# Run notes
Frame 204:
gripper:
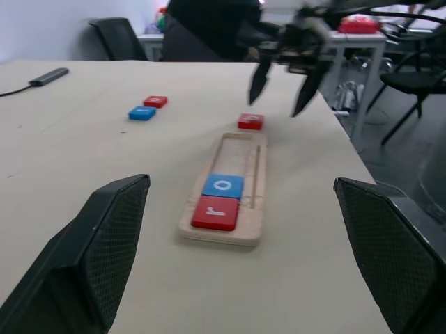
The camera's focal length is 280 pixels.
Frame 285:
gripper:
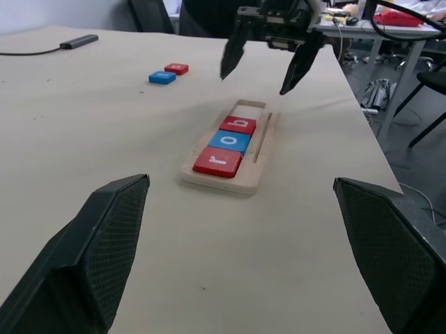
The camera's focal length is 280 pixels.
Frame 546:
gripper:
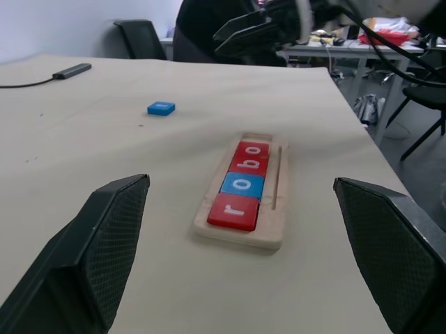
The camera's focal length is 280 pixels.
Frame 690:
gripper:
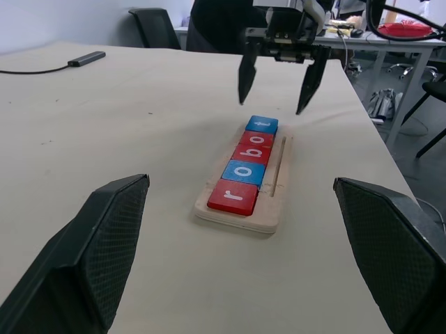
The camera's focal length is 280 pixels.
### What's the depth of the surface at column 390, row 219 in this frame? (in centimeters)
6.9cm.

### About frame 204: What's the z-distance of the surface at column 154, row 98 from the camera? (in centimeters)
45.9cm.

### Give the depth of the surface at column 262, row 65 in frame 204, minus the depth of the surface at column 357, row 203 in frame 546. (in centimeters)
26.1cm.

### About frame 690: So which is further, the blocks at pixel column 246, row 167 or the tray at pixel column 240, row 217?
The blocks.

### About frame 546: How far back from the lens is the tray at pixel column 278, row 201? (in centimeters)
21.9cm.

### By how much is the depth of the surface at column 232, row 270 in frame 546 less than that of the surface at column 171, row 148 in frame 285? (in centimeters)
9.0cm.

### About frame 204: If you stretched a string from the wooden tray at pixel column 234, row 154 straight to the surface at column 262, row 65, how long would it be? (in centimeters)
13.1cm.

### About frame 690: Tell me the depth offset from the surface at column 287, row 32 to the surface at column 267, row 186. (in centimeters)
-4.6cm.

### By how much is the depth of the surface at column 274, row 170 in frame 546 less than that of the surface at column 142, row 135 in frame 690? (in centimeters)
6.7cm.

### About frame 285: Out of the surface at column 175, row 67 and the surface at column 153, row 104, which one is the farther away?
The surface at column 175, row 67.

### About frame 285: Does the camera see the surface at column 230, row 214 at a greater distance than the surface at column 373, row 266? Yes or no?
Yes.

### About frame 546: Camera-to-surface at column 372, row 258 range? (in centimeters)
8.0cm.

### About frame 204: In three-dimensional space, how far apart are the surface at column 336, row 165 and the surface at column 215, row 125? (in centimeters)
17.2cm.

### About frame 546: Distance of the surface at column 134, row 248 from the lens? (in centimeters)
8.8cm.

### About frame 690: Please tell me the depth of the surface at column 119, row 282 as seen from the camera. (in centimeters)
7.3cm.

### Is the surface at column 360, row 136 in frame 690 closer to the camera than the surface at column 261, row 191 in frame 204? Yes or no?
No.

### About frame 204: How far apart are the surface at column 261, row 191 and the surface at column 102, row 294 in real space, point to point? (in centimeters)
19.2cm.

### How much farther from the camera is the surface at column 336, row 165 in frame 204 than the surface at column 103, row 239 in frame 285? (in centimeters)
23.6cm.

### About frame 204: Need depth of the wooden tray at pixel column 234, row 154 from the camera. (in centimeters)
30.3cm.

